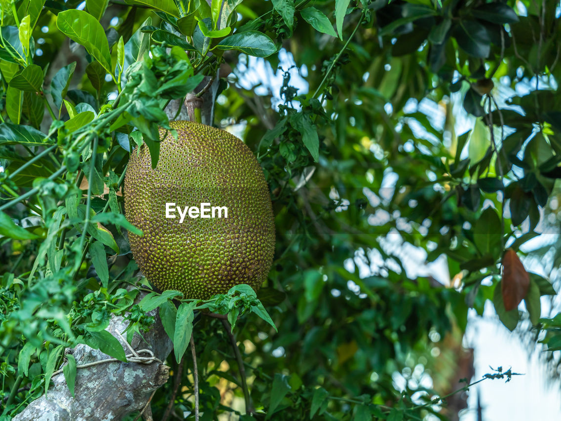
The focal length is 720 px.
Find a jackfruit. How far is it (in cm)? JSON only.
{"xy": [193, 237], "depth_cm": 127.9}
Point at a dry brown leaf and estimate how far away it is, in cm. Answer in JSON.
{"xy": [513, 280], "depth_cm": 173.6}
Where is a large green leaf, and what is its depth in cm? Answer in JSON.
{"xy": [17, 135], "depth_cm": 133.7}
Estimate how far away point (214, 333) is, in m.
1.807
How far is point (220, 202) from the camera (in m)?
1.301
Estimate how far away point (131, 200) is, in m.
1.329
